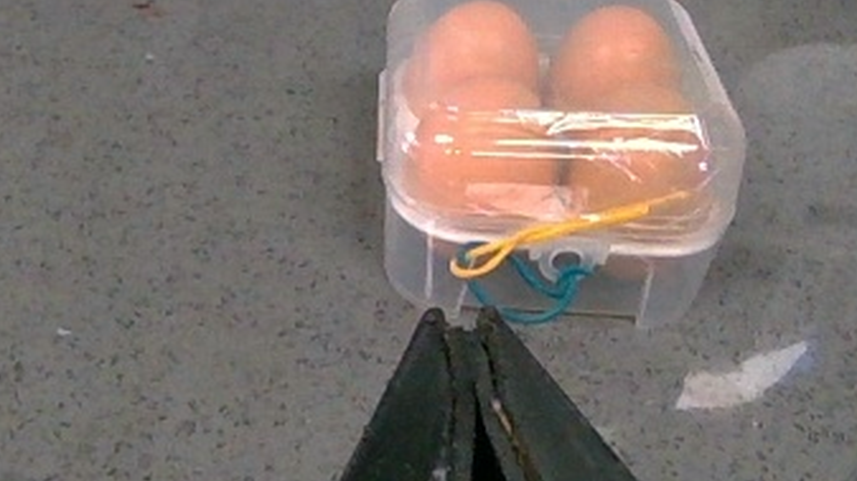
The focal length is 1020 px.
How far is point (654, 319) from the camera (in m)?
0.30
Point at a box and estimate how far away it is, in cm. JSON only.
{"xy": [555, 115], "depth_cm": 28.5}
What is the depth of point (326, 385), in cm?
27.3
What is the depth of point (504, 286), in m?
0.29
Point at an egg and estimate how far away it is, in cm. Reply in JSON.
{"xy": [614, 47], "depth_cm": 31.5}
